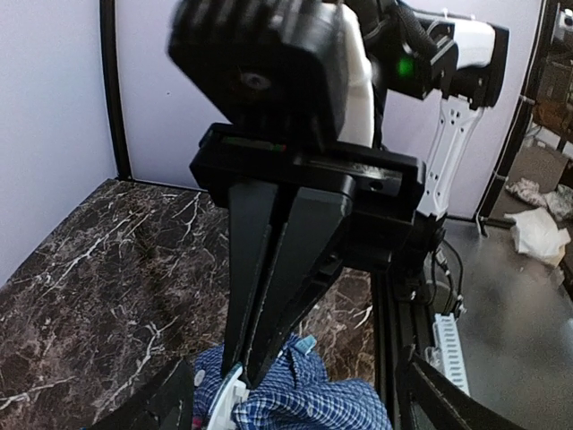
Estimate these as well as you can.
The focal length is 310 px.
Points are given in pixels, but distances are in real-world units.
A straight line from the spot at pixel [493, 304] to the spot at pixel [93, 233] would be 854 millimetres long.
Along the camera's viewing axis, the spot at pixel [493, 304] is 497 millimetres out.
The spot at pixel [222, 265] lies at roughly 555 millimetres from the camera.
Along the camera's viewing axis, the spot at pixel [524, 193] is 2620 millimetres out.
Seen from the camera, the spot at pixel [38, 225] lies at a depth of 535 millimetres.
